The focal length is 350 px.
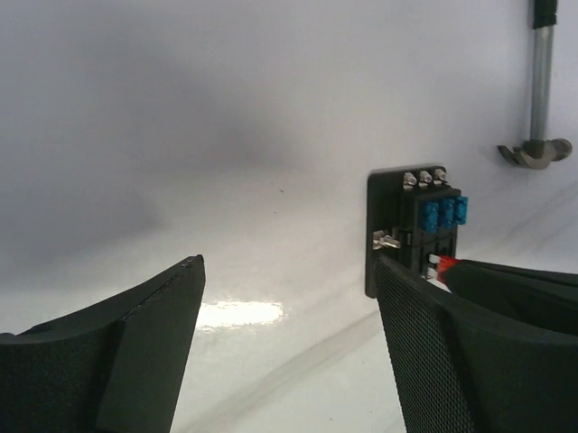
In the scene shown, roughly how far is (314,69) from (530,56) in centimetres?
20.4

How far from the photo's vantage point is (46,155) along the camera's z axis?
138 mm

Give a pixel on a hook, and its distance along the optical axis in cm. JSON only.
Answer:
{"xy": [540, 108], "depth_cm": 27.9}

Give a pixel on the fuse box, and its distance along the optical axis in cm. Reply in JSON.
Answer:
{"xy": [420, 225], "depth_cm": 22.1}

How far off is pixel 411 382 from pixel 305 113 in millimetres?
138

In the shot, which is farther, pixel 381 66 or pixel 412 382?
pixel 381 66

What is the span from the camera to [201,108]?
0.163 meters

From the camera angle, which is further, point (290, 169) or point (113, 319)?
point (290, 169)

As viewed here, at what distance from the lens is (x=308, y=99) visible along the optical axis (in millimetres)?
189

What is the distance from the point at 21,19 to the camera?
126mm

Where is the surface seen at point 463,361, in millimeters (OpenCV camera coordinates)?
(35, 29, 70)

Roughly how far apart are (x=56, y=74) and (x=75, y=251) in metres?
0.071

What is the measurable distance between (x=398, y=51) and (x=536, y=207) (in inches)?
8.85

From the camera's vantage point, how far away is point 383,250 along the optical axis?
0.756ft

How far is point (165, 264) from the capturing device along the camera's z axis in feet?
0.556

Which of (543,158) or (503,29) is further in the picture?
(543,158)

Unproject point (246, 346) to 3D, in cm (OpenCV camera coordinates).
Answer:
(-2.5, 7.4, 20.1)

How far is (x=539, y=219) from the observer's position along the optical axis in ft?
1.108

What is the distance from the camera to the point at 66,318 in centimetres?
8.2
